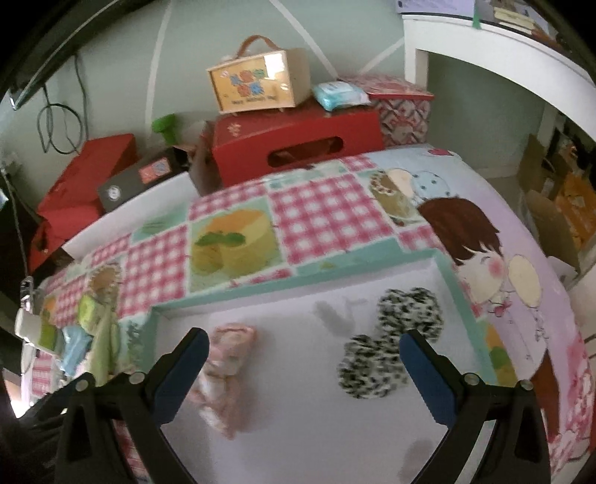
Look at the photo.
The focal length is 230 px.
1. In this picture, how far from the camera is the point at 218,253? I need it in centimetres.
roughly 25.4 centimetres
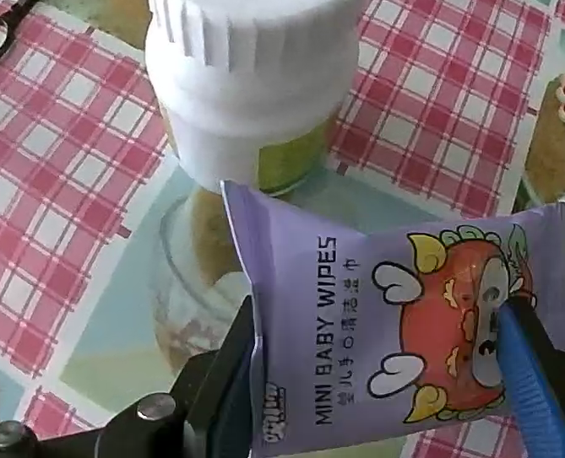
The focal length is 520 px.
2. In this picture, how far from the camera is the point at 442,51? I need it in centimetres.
roughly 20.5 centimetres
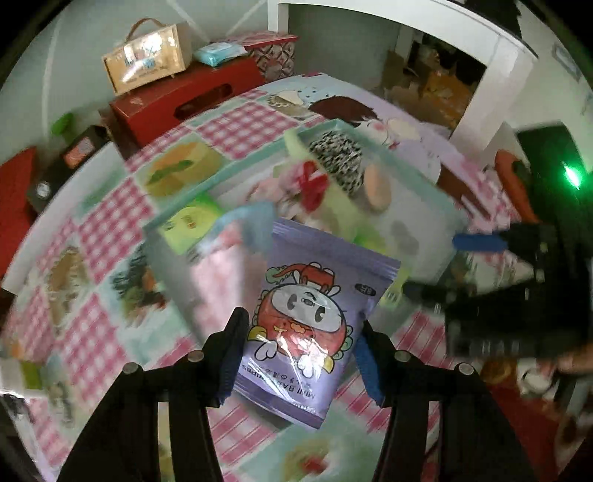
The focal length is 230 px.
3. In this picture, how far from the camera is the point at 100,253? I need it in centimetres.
roughly 21.0 centimetres
